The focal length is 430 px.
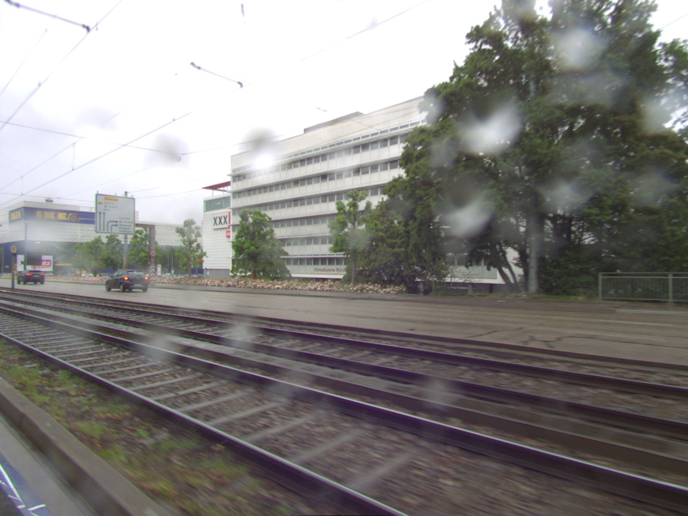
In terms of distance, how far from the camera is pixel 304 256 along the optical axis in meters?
74.8

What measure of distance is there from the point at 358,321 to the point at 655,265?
13.5 meters

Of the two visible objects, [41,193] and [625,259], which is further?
[41,193]

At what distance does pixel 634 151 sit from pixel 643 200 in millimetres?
2774

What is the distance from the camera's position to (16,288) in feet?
107

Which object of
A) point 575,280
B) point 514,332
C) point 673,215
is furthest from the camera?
point 575,280

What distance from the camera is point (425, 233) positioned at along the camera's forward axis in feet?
76.6

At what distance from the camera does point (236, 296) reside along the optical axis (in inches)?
957

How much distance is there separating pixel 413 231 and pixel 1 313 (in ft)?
62.8

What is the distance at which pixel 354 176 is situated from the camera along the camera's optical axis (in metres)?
66.8

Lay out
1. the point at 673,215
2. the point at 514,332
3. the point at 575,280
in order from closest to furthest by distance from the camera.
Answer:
the point at 514,332 → the point at 673,215 → the point at 575,280

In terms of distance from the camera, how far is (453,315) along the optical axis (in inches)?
542

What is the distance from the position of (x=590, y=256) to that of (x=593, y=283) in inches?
45.7

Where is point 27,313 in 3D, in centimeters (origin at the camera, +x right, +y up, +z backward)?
(-1177, -200, -1588)

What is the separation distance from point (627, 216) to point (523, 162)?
4.68m

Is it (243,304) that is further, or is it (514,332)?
(243,304)

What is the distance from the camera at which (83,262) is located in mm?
69363

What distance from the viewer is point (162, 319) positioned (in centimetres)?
1365

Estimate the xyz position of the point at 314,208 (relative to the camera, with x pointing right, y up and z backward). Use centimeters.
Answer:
(-501, 827, -7316)

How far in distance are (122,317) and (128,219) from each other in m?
30.1

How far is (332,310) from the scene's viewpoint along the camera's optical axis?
1516 cm

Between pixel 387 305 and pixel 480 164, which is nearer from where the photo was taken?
pixel 387 305

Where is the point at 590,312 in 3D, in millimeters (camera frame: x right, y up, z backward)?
(8623, -1858, -15090)
